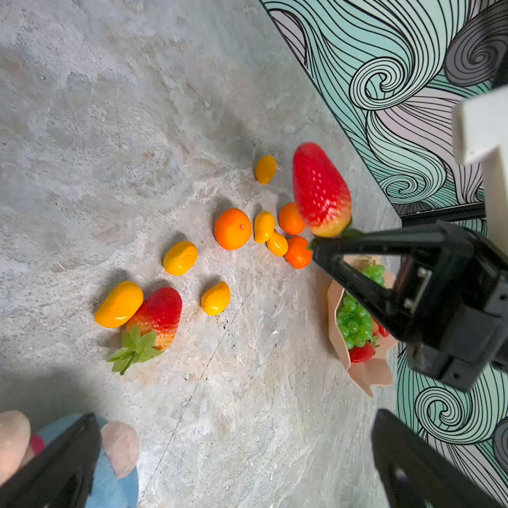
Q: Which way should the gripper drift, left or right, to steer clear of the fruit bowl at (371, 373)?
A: left
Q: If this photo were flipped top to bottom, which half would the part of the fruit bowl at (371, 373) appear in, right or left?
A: right
